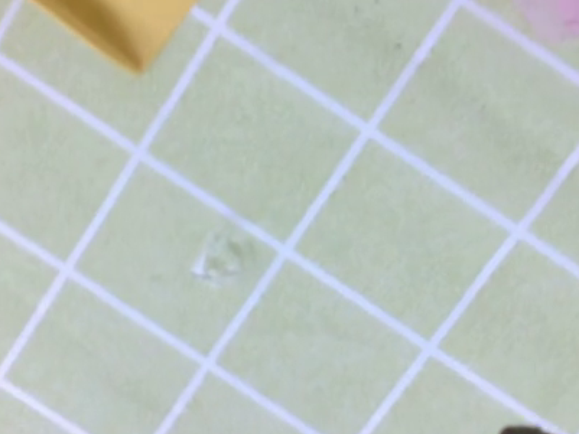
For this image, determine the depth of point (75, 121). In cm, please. Its depth is about 23.9 cm.
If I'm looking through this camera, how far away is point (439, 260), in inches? 9.3 in, roughly.
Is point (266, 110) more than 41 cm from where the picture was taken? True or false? False
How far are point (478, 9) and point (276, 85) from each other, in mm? Approximately 55 mm.
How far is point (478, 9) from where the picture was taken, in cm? The camera is 22.9 cm from point (478, 9).
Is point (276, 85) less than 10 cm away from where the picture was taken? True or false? False
